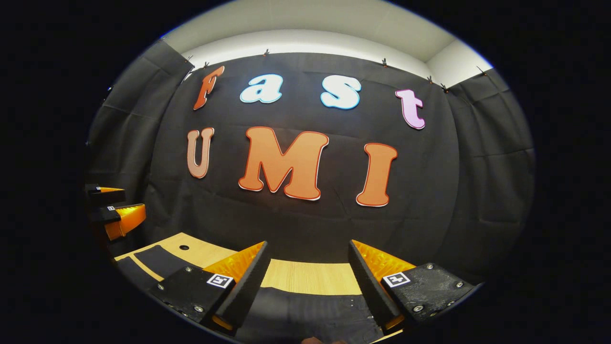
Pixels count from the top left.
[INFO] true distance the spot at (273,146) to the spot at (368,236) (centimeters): 67.7
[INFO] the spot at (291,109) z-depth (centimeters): 69.3
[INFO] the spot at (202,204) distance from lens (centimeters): 69.7
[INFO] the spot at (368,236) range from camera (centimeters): 66.7
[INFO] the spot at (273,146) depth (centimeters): 69.1
